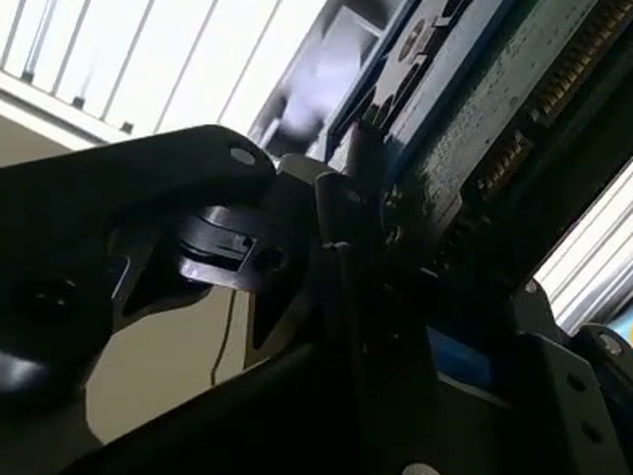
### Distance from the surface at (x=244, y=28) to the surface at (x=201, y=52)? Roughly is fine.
4 centimetres.

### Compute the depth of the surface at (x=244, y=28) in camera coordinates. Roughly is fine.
47 centimetres.

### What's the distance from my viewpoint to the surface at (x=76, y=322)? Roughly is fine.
7 centimetres.

